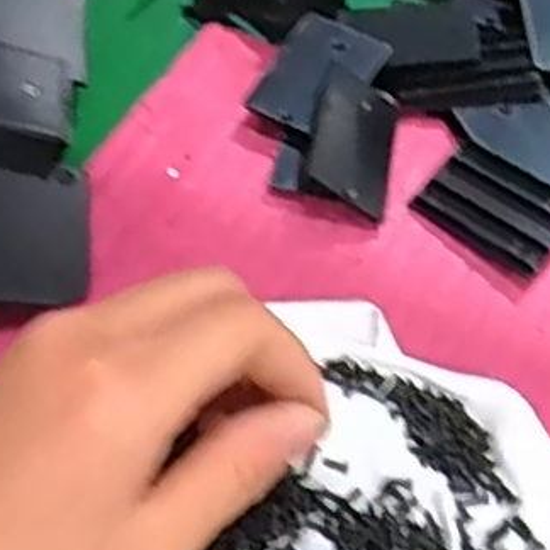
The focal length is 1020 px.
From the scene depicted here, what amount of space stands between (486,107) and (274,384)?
177 millimetres

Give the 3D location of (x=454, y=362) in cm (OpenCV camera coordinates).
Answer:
(6.0, 2.9, 34.0)

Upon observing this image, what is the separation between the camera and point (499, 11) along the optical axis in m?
0.429

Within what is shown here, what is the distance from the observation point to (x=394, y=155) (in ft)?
1.257

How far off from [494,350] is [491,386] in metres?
0.019

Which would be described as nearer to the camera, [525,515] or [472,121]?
[525,515]

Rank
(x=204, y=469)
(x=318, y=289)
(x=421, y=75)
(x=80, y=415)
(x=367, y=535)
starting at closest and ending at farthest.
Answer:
(x=80, y=415)
(x=204, y=469)
(x=367, y=535)
(x=318, y=289)
(x=421, y=75)

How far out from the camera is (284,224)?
1.218 feet

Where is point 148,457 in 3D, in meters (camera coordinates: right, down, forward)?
(-0.029, 0.042, 0.236)

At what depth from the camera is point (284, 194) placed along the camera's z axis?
1.231 feet

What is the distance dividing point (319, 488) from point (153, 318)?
0.096 metres

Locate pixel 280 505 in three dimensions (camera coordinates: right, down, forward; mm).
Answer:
(2, 69, 303)

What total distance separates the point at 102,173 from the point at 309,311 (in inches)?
3.74

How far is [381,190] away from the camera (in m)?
0.375

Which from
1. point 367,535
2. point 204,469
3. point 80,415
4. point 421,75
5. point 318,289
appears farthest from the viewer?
point 421,75

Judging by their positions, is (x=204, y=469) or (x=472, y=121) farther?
(x=472, y=121)

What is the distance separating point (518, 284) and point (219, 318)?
0.481 feet

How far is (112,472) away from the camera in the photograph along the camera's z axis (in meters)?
0.231

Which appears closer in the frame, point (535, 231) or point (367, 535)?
point (367, 535)

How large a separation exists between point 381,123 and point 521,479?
0.145m

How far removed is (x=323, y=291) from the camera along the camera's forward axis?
359mm

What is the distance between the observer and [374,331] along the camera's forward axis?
338 mm

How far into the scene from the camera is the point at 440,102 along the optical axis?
0.395m
